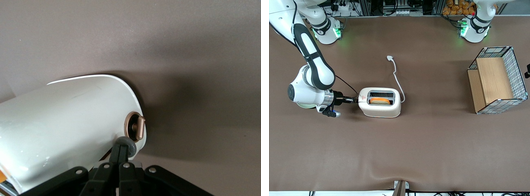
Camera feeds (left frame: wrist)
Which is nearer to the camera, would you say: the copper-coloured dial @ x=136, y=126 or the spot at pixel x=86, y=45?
The copper-coloured dial @ x=136, y=126, it seems.
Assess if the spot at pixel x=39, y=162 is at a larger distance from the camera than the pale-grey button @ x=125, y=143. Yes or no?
No.
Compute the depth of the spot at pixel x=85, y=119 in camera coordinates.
Depth: 15.3 centimeters.
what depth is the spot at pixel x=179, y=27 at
Close to 16.6 centimeters.
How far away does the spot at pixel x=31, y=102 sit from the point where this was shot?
Roughly 16.3 centimeters from the viewpoint.
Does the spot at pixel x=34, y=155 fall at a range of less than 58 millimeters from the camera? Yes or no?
No.
